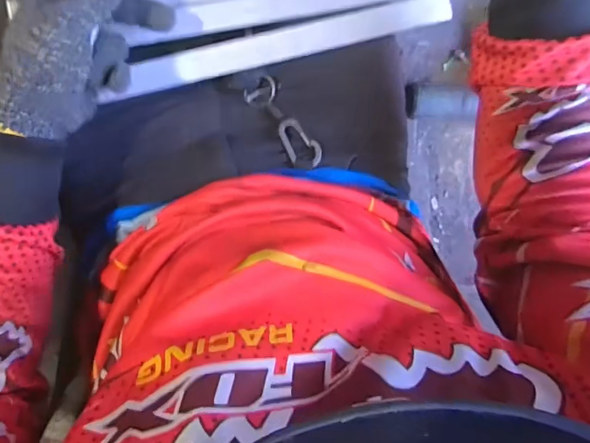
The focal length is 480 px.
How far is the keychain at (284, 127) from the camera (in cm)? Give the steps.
Edge pixels: (256, 83), (315, 168)
Real span ≈ 9.4 cm
Span in the image = √((315 − 256)² + (168 − 83)²) = 103 px
Depth = focal length × real span ÷ span in the image = 480 × 9.4 ÷ 103 = 43.8 cm
